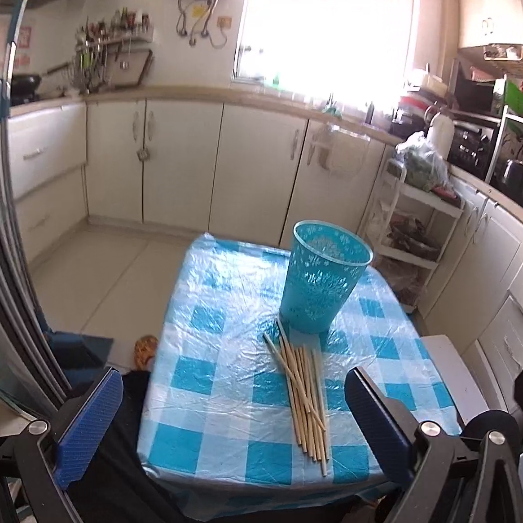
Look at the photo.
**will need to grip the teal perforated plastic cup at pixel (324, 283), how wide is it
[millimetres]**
About 108 mm.

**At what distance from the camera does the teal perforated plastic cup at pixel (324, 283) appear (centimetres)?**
I'd say 39.1 cm.

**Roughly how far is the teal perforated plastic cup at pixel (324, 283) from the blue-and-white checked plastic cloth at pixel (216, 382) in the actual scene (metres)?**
Best guess: 0.210 m.

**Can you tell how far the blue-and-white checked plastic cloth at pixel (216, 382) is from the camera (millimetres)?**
Maybe 364 mm.

